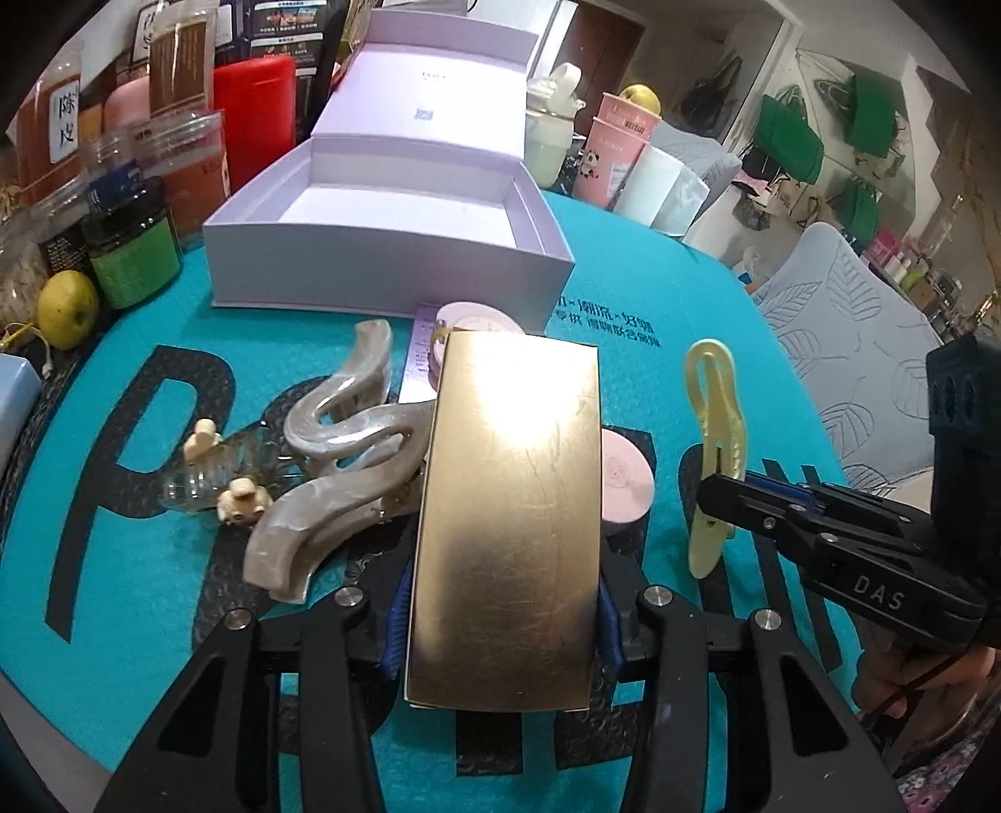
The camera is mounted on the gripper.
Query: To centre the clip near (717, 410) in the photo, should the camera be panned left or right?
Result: Right.
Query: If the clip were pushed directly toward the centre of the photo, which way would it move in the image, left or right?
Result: Left.
